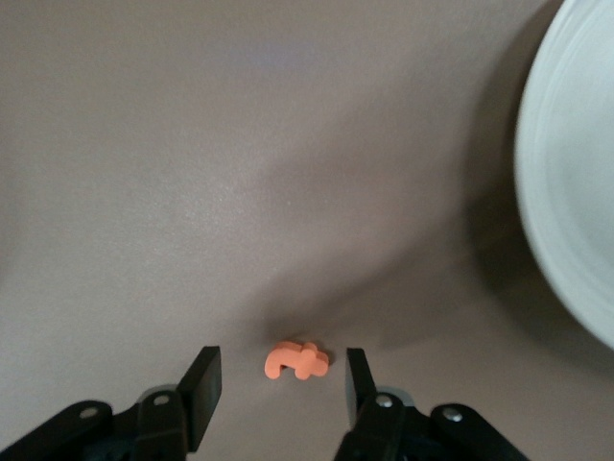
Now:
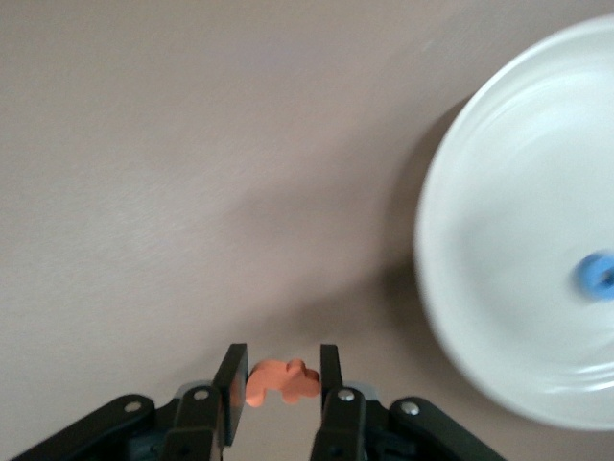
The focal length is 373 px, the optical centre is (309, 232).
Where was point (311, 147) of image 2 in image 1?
[368, 79]
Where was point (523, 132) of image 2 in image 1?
out of view
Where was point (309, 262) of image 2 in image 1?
[377, 218]
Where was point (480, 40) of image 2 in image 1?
out of view
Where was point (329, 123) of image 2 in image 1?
[388, 46]
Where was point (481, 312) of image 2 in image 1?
[600, 261]
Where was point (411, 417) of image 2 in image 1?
on the gripper
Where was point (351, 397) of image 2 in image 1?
on the gripper
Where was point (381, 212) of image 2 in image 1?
[461, 149]
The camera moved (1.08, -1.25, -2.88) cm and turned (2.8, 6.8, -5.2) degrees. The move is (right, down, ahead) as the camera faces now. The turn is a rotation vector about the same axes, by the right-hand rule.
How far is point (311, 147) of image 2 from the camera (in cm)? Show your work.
Match in image 1: (368, 79)
Lens distortion: small
Corrected for the turn = (368, 79) rotated by (-2.8, -6.8, 5.2) degrees = (335, 106)
Disparity in y = 106 - 147 = -41 px
Pixels from centre = 106 - 232 = -126 px
Depth = (focal length × move down - pixels from centre × move ahead) / disparity = (373 × (-1.25) - (-126) × (-2.88)) / (-41) = (-466.25 - 362.88) / (-41) = -829.13 / (-41) = 20.2 cm
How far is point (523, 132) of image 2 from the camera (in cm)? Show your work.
Match in image 1: out of view, so can't triangulate
Depth ≈ 19.2 cm
